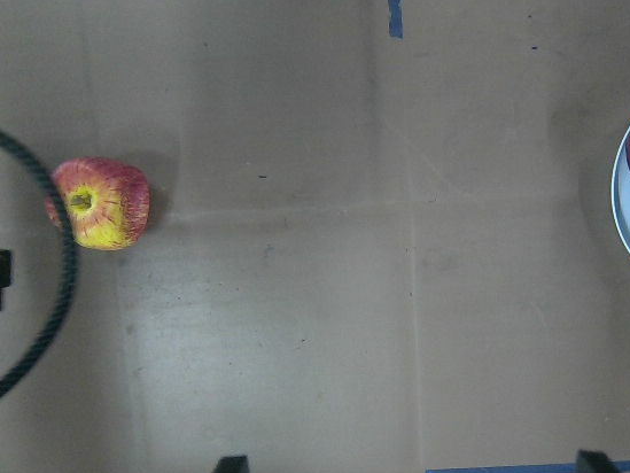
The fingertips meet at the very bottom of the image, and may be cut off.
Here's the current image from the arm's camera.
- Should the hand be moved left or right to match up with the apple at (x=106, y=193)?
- Left
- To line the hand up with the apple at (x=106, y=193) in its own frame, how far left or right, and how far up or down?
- 202 millimeters to the left, then 94 millimeters up
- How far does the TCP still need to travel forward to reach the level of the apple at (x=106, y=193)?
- 229 millimeters
